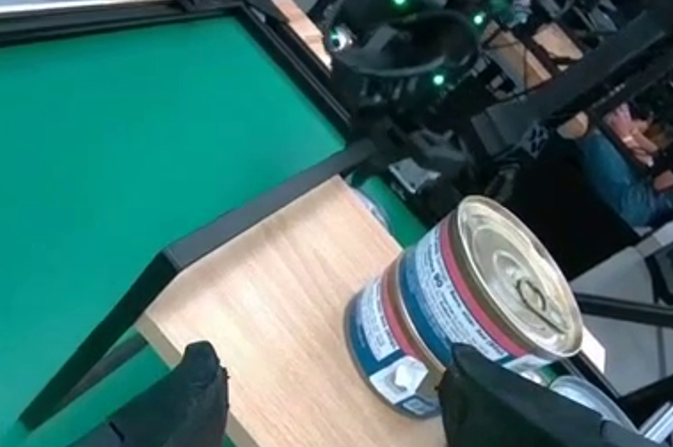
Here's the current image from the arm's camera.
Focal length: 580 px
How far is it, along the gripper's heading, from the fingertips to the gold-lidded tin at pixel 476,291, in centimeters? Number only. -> 12.9
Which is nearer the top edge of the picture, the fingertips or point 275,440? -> the fingertips
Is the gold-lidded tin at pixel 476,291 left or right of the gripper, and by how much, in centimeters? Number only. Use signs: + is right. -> 7.3
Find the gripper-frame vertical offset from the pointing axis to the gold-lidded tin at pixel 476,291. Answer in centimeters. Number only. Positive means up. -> -3.3
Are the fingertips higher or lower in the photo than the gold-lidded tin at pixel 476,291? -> lower
